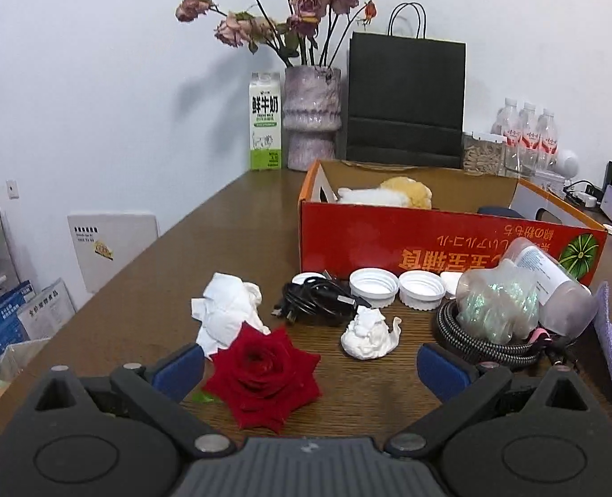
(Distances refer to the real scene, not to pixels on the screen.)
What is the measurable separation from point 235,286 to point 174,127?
81.4 centimetres

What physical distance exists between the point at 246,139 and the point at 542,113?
800mm

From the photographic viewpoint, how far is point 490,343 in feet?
0.62

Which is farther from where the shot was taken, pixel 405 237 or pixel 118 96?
pixel 118 96

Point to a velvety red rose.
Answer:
(265, 378)

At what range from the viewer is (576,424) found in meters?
0.05

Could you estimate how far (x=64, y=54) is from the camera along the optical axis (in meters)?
0.78

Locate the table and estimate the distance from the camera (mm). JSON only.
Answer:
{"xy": [242, 214], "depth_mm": 467}

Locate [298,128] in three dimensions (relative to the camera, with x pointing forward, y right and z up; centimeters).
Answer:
(69.6, -1.7, 26.3)

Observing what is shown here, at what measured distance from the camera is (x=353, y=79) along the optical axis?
648 mm

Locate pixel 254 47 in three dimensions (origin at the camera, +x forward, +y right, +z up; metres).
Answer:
(0.593, -0.106, 0.415)

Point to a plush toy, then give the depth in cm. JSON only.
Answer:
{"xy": [386, 194], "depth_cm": 38.6}

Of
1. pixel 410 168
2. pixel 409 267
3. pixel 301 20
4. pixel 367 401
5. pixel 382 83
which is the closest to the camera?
pixel 367 401

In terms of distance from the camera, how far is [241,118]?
821 mm

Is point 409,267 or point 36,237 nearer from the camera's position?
point 409,267

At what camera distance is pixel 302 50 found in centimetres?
61.8

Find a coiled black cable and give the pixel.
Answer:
[314, 304]

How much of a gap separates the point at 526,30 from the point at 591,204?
1.595 ft

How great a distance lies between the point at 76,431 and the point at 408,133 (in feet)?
2.41

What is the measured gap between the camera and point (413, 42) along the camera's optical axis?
0.59 m

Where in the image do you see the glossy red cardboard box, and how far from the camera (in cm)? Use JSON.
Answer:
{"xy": [404, 244], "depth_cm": 27.4}

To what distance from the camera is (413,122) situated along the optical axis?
25.98 inches
